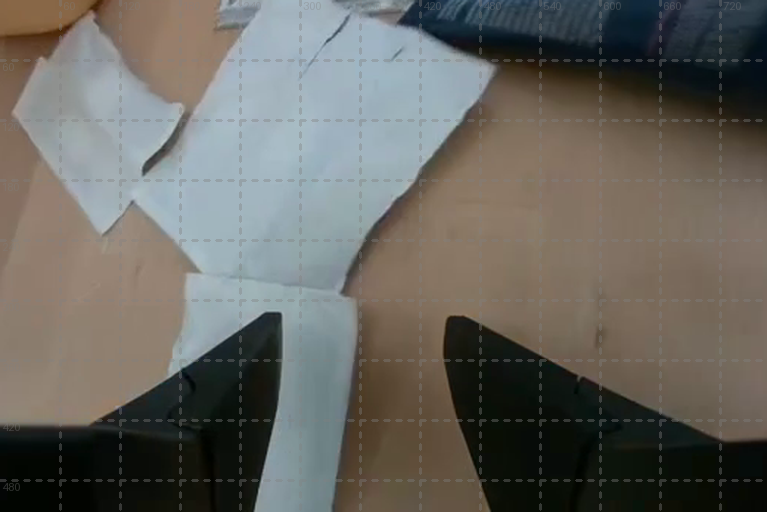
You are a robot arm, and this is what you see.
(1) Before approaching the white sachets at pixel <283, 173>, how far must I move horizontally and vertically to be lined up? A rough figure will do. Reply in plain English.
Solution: Slide 2 cm to the left and 3 cm up.
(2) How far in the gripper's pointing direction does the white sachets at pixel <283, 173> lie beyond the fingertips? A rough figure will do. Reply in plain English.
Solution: Around 5 cm forward.
